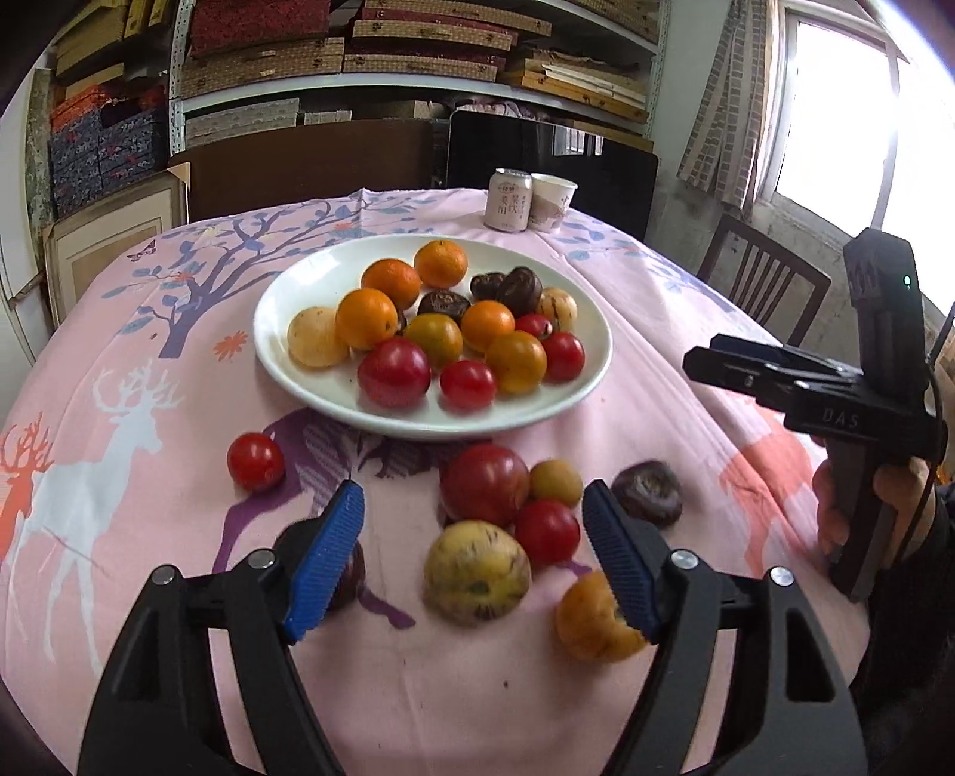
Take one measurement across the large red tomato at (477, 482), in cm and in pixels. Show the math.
Actual size ≈ 3.9 cm
Edge pixels: (441, 477), (528, 489)
Apparent size = √((528 − 441)² + (489 − 477)²) = 88 px
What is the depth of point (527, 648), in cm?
12.4
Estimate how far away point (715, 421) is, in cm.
23.9
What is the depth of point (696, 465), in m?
0.205
